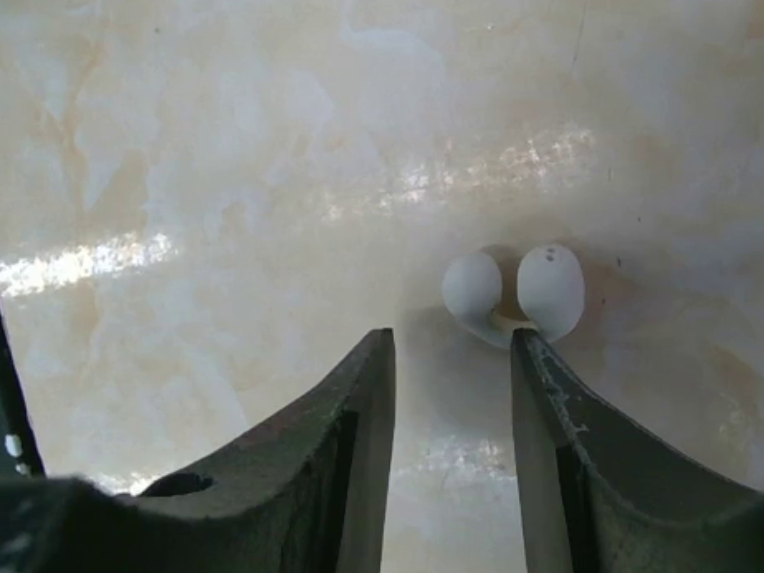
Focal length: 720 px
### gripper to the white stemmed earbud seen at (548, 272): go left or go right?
right

